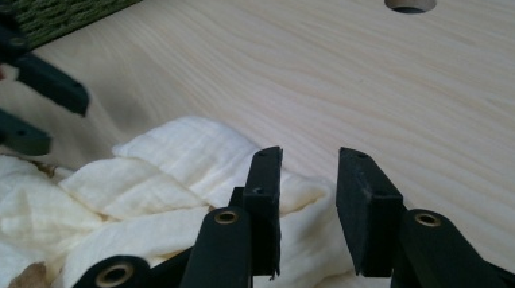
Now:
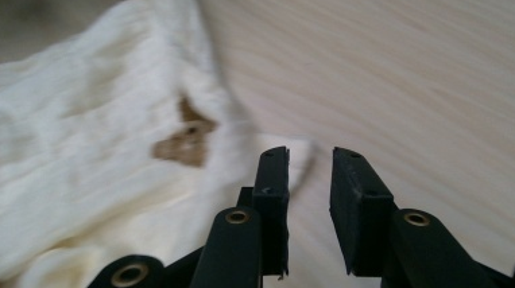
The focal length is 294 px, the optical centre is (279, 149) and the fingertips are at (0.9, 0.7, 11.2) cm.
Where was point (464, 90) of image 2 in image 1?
out of view
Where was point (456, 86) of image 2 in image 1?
[513, 96]
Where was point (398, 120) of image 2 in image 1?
[456, 131]
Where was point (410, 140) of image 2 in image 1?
[471, 150]
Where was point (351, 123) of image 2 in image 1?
[408, 134]
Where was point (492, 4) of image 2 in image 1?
out of view
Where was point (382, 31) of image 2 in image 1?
[429, 47]
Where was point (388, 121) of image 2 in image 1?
[446, 132]
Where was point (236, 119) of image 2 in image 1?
[297, 134]
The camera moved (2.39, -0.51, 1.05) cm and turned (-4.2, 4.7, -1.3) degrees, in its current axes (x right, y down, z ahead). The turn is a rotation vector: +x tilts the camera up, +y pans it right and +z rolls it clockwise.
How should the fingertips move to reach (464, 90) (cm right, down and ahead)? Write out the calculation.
Same point in image 1: out of view, so can't triangulate
Depth ~ 19.9 cm
Right of the camera = (x - centre x) * depth / focal length = (464 - 279) * 19.9 / 294 = 12.5 cm
Down from the camera = (y - centre y) * depth / focal length = (90 - 149) * 19.9 / 294 = -4.0 cm
From the fingertips = (right, down, depth) - fingertips = (12.5, -4.0, 19.9) - (0.9, 0.7, 11.2) = (11.6, -4.7, 8.7) cm
Between the fingers? no
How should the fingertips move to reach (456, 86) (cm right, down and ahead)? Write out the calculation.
Same point in image 1: (513, 96)
Lens distortion: small
With the camera's turn undone = (513, 96) rotated by (4.2, -4.7, 1.3) degrees = (480, 82)
Disparity in x = 480 - 456 = 24 px
Pixels from centre = 480 - 279 = 201 px
Depth = (focal length * move right - pixels from centre * move ahead) / disparity = (294 * 2.39 - 201 * 1.05) / 24 = (702.66 - 211.05) / 24 = 491.61 / 24 = 20.5 cm
Right of the camera = (x - centre x) * depth / focal length = (456 - 279) * 20.5 / 294 = 12.3 cm
Down from the camera = (y - centre y) * depth / focal length = (86 - 149) * 20.5 / 294 = -4.4 cm
From the fingertips = (right, down, depth) - fingertips = (12.3, -4.4, 20.5) - (0.9, 0.7, 11.2) = (11.4, -5.1, 9.3) cm
Between the fingers? no
